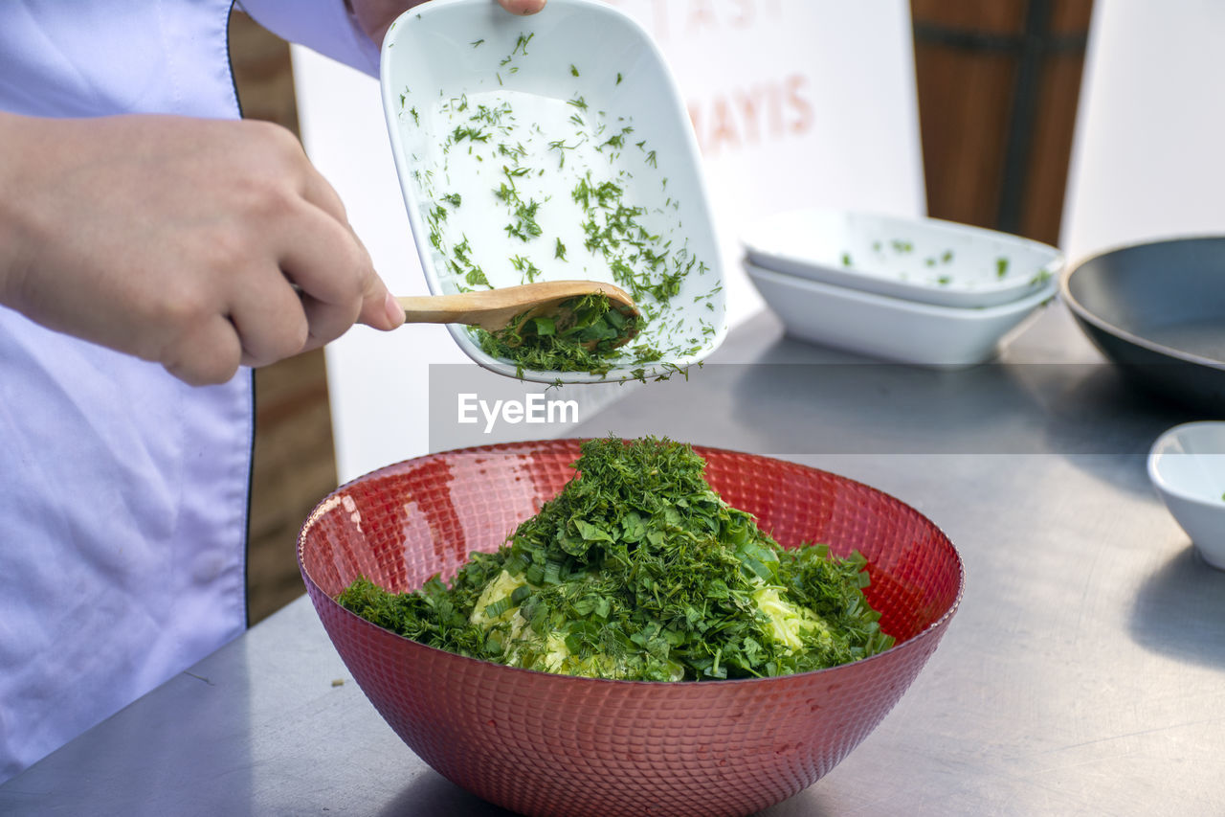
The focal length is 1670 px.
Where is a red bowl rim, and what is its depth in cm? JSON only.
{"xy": [629, 682], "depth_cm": 64.7}
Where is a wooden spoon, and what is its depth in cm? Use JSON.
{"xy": [508, 303], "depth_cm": 77.6}
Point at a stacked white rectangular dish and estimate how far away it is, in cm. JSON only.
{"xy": [900, 283], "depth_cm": 112.3}
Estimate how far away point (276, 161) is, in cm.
64.8
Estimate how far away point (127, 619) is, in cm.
91.4
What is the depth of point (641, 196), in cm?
88.1
